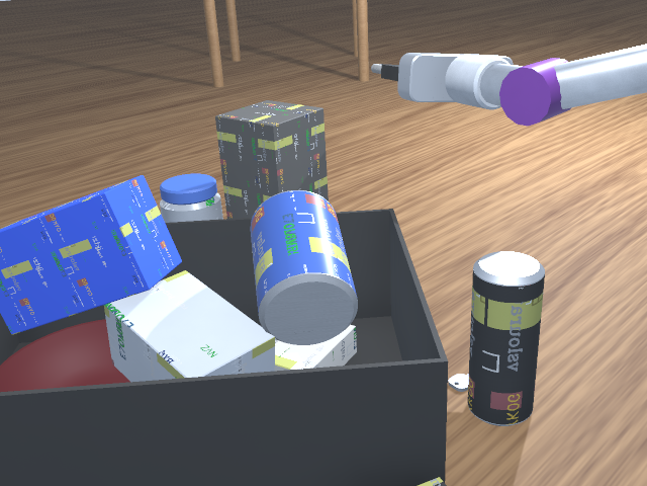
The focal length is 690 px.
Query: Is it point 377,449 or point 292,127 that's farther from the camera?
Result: point 292,127
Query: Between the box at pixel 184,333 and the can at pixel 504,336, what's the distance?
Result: 23.8 centimeters
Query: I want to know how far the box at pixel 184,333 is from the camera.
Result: 51.7 centimeters
